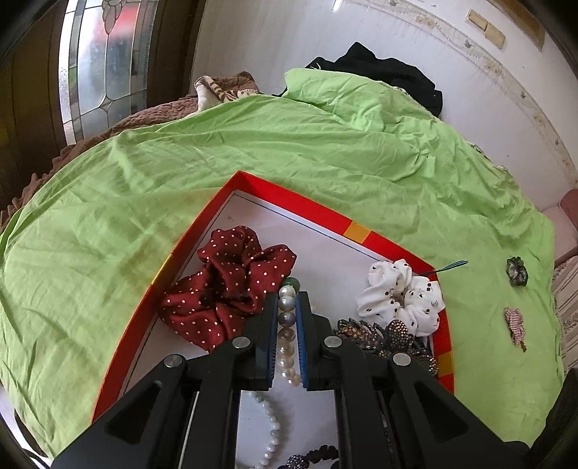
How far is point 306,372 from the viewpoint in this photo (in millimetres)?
65

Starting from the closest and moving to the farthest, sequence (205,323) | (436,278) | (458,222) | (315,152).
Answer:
(205,323)
(436,278)
(315,152)
(458,222)

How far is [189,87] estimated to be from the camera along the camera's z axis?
725mm

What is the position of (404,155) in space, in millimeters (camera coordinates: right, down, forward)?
(257, -190, 413)

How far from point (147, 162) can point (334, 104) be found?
437 mm

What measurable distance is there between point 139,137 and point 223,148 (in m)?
0.13

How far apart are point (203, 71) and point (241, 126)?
0.74m

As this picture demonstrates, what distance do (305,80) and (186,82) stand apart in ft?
1.99

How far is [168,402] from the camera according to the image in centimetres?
4.3

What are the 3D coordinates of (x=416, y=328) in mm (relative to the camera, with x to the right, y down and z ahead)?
(109, 73, 153)

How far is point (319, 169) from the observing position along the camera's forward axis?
0.33 meters

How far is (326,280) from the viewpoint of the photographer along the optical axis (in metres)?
0.20

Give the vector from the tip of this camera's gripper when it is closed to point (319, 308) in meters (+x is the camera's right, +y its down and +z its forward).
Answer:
(0.027, 0.020, 0.043)

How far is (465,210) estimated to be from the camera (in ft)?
1.43

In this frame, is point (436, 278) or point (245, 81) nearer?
point (436, 278)

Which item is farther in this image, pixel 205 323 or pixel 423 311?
pixel 423 311

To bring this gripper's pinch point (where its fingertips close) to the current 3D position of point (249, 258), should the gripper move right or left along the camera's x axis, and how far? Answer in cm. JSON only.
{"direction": "left", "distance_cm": 2.5}

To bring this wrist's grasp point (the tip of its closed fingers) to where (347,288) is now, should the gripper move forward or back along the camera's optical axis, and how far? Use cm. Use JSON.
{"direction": "forward", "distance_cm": 6.5}

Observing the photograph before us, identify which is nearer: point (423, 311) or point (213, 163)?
point (423, 311)

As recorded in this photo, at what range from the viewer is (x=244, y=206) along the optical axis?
215 mm

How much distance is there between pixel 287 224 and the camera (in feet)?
0.73

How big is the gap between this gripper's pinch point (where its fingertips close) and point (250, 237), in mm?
55

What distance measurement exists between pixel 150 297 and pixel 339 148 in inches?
14.51

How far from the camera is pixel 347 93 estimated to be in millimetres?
430

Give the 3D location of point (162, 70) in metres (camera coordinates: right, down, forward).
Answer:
(-0.477, -0.653, 0.556)

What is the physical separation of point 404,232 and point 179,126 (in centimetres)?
39.2

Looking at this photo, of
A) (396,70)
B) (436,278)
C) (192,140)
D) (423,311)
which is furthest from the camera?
(396,70)
